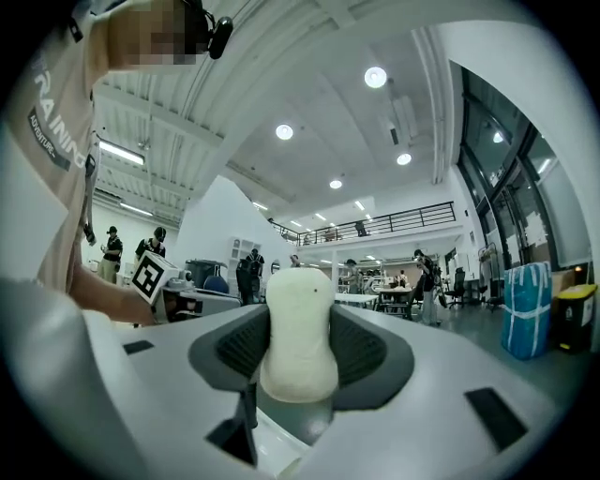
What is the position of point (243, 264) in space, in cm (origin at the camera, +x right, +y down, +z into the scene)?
(-87.5, 42.9, 209.8)

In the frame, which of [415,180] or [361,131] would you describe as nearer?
[361,131]

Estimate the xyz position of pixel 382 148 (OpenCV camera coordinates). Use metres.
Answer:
(3.139, -3.342, 4.366)

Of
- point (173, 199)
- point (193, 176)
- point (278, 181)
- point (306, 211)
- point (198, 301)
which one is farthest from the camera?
point (306, 211)

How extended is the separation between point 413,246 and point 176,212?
28.352ft

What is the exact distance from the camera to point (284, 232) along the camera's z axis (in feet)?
26.06

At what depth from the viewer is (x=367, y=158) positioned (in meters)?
4.99

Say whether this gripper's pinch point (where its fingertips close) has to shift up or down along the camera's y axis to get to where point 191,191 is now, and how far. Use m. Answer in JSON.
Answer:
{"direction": "up", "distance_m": 1.102}

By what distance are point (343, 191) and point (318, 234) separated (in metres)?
2.59

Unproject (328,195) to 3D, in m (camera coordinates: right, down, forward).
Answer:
(1.501, -2.163, 7.071)

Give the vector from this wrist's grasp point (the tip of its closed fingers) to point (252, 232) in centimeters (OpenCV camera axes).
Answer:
(-144.7, -21.7, 416.4)

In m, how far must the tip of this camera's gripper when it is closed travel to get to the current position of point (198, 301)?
0.18

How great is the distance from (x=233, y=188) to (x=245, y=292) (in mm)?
3150

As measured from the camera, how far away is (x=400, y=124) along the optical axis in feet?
9.76

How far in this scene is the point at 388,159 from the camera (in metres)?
4.77

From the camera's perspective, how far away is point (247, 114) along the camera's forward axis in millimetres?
1097

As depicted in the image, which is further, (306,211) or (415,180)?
(306,211)

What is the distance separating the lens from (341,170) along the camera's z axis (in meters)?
5.80

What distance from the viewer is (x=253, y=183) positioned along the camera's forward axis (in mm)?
6739

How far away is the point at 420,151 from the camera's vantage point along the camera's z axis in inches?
148.28

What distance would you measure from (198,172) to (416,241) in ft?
21.88

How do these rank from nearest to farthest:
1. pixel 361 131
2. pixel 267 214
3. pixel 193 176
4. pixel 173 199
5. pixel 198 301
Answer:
pixel 198 301
pixel 193 176
pixel 173 199
pixel 361 131
pixel 267 214

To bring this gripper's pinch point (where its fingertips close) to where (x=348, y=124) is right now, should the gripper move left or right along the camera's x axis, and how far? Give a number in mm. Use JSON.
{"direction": "right", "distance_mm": 1585}

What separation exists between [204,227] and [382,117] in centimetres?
564.4

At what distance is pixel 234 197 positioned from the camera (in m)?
3.88

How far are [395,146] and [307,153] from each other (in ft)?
11.07

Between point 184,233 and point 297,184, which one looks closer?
point 184,233
